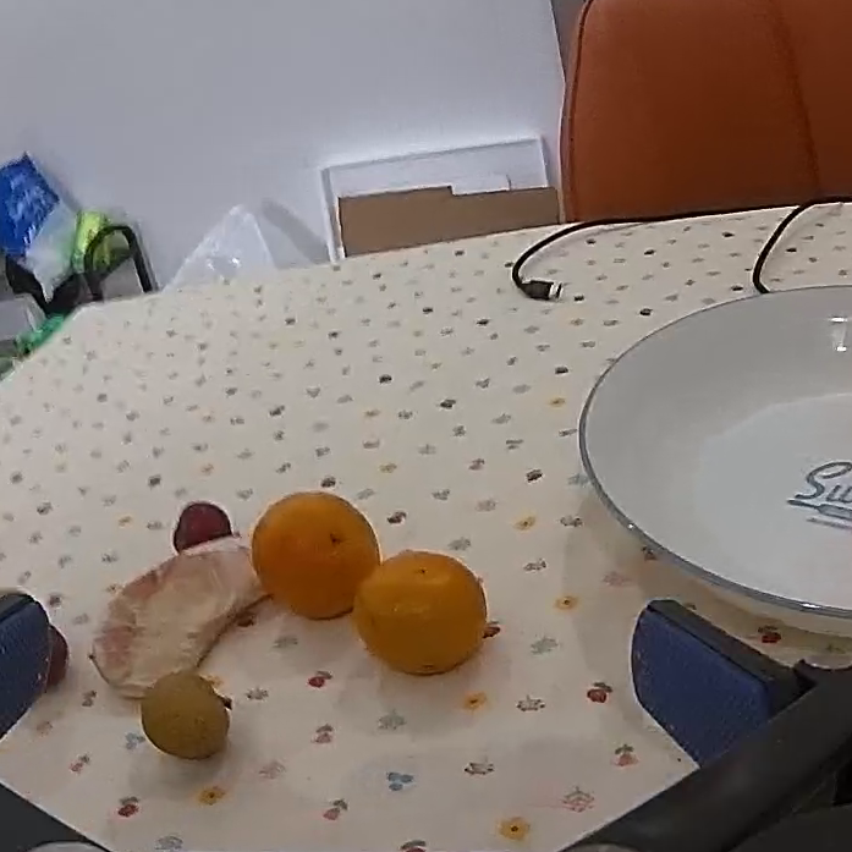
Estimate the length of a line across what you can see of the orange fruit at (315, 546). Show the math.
Physical size ≈ 4.1 cm
Endpoints: (281, 604), (343, 500)
Size in the image = sqrt((343 - 281)^2 + (604 - 500)^2) = 121 px
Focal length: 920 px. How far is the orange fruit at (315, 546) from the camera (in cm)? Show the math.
Depth = focal length * physical size / size in the image = 920 * 4.1 / 121 = 31.2 cm
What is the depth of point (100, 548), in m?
0.385
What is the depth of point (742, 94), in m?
0.677
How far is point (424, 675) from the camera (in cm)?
27.3
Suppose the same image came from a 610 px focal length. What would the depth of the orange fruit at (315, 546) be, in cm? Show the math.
Depth = focal length * physical size / size in the image = 610 * 4.1 / 121 = 20.7 cm
